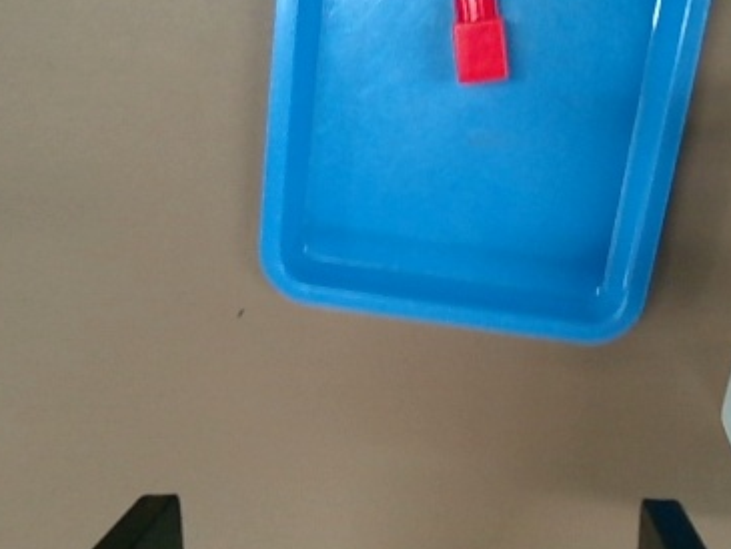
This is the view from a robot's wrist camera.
Quick one: depth of the spot at pixel (245,273), in cm? Just the number.
=> 57.7
Of the block near (481,37) and the spot at pixel (111,91), which sits deeper in the scene?
=> spot at pixel (111,91)
what depth is the spot at pixel (77,251) at
(Unit: cm) Just the number.
=> 58.9
Checking: how far is the spot at pixel (377,445) from my camera right now, in cm? Just the number.
=> 60.9
Range to the spot at pixel (131,47), in cm? Just the number.
=> 53.6
Is it more than 40 cm from the camera to the spot at pixel (453,9)?
=> Yes.
